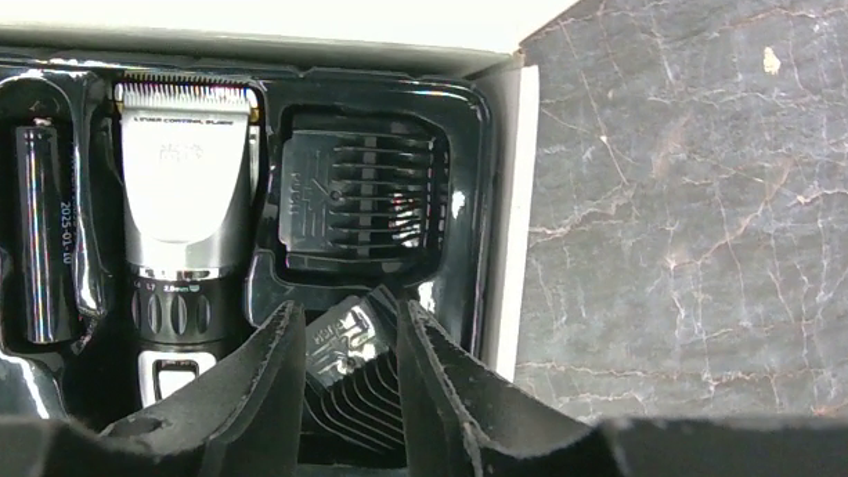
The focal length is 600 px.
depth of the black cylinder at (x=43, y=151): 170 mm
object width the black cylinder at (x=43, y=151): 15 mm
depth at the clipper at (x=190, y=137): 182 mm
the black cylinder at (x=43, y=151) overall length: 66 mm
